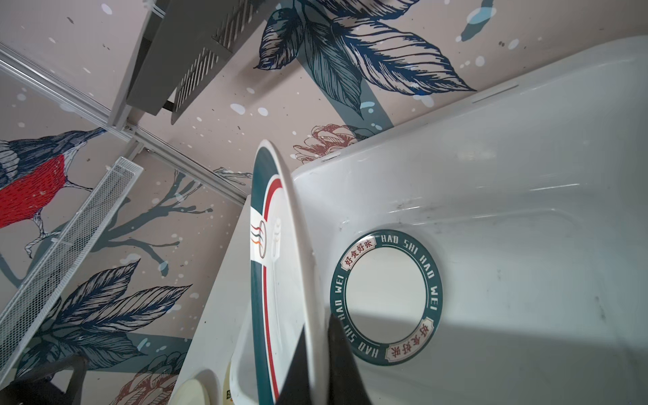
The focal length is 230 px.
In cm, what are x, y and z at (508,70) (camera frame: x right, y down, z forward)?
(26.9, -17.5, 32.9)

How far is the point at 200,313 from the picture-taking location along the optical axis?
73.8 cm

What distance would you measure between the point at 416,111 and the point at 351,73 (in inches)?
5.38

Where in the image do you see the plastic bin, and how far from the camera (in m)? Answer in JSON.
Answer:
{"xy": [491, 140], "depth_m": 0.252}

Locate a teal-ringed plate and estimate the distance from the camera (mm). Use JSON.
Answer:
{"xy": [385, 298], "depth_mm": 340}

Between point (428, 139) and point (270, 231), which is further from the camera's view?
point (428, 139)

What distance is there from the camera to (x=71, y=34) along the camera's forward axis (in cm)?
44.7

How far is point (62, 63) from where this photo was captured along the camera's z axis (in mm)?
514

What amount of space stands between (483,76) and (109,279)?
3.021 ft

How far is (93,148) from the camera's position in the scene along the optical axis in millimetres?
602

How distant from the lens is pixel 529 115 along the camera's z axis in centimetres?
22.0

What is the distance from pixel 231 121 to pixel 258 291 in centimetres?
47.4

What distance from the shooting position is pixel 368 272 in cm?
37.6

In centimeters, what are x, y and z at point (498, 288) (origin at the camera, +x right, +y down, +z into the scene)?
(20.7, 9.9, 26.8)

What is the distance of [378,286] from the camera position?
0.354 metres

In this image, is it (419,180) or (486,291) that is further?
(419,180)

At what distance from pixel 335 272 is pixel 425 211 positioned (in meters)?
0.181

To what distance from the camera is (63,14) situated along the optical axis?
0.414 metres

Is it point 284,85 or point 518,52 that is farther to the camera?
point 284,85
